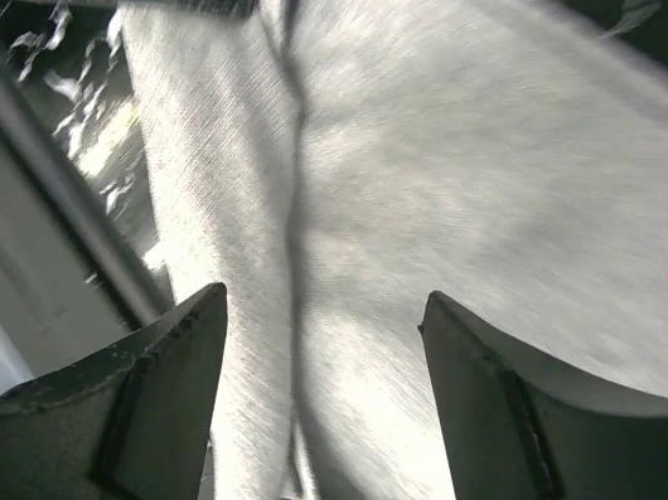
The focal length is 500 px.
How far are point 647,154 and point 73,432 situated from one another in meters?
0.16

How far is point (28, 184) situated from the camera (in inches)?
10.80

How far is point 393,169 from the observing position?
0.573 ft

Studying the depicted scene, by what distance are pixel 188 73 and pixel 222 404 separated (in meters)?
0.13

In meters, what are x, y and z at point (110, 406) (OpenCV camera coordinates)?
(-0.033, 0.023, 0.073)

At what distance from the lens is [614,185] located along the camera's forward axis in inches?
5.84

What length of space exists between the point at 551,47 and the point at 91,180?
217 millimetres

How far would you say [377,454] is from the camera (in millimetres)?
220

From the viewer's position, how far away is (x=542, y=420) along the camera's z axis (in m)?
0.07

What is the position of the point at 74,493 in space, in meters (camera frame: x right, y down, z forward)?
(-0.034, 0.032, 0.064)

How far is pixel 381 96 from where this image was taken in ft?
0.55

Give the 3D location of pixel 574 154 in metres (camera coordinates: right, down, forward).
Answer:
(0.073, -0.029, 0.150)

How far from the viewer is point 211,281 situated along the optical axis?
18.6 cm

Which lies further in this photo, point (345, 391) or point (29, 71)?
point (29, 71)

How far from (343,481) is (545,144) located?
0.18 meters

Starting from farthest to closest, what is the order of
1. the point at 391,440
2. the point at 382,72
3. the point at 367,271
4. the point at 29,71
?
1. the point at 29,71
2. the point at 391,440
3. the point at 367,271
4. the point at 382,72

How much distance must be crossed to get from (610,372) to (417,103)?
0.11 metres

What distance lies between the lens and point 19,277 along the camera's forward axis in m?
0.30

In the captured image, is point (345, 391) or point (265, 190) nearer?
point (265, 190)

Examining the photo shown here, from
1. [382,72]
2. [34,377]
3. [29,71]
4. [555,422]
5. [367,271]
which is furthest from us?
[34,377]

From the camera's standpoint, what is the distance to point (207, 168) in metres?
0.17

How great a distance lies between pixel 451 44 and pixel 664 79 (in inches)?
2.36

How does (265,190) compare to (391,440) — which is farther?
(391,440)
